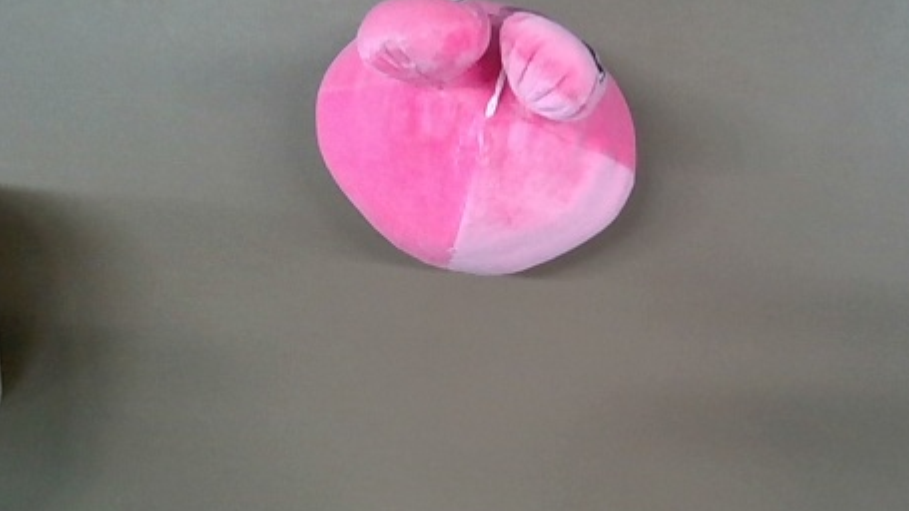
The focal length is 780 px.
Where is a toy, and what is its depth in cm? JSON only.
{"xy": [478, 160], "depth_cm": 37.5}
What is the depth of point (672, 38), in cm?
50.5
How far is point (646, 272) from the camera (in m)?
0.541
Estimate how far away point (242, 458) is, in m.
0.574
